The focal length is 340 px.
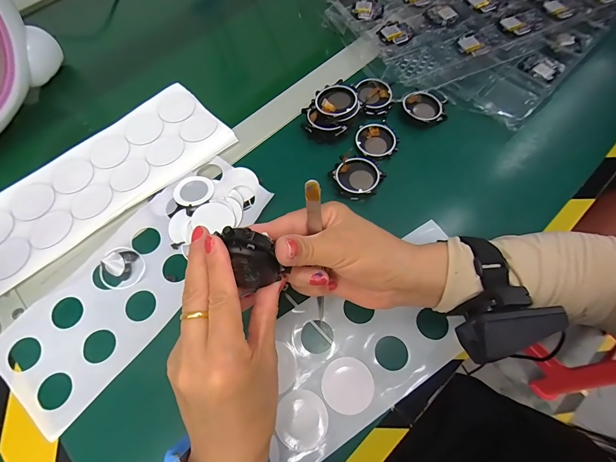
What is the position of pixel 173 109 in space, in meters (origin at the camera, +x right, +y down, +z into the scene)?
(-0.162, -0.146, 0.404)

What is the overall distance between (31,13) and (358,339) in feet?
2.278

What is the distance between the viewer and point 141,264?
0.329m

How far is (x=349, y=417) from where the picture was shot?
0.892 feet

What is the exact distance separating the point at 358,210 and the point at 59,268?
0.654 m

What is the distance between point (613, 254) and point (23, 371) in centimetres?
49.9

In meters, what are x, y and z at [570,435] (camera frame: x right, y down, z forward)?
(0.324, 0.253, 0.414)

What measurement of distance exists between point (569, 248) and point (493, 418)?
25.5cm

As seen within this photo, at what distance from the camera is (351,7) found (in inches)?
17.34

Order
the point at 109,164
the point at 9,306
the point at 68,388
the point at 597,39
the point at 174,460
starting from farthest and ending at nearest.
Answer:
the point at 597,39 → the point at 109,164 → the point at 9,306 → the point at 68,388 → the point at 174,460

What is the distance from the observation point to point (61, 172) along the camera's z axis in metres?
0.372

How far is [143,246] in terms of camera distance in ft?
1.104

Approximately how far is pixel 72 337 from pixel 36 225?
132mm

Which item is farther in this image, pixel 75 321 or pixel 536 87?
pixel 536 87

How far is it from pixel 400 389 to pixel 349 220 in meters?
0.154

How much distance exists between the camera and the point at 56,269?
33.0 cm

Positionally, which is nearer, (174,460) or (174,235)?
(174,460)

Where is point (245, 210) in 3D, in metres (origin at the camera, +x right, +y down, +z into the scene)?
(-0.064, -0.020, 0.340)

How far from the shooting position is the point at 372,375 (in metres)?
0.284

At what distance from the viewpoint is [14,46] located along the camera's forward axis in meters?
0.389

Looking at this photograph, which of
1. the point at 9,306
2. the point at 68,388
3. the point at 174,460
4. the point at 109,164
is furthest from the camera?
the point at 109,164

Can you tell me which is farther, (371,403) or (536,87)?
(536,87)

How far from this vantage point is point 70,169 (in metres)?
0.373
